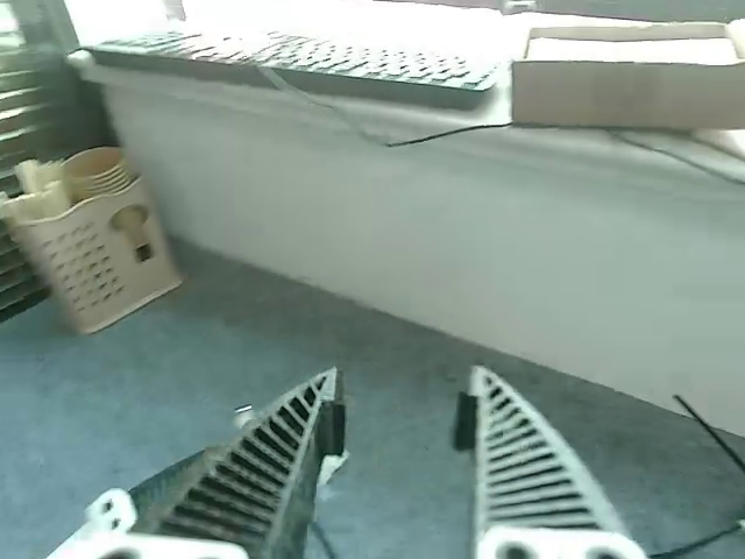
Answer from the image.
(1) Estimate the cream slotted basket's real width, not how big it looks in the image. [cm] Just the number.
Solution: 13.9
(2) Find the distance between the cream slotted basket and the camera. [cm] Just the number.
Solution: 59.7
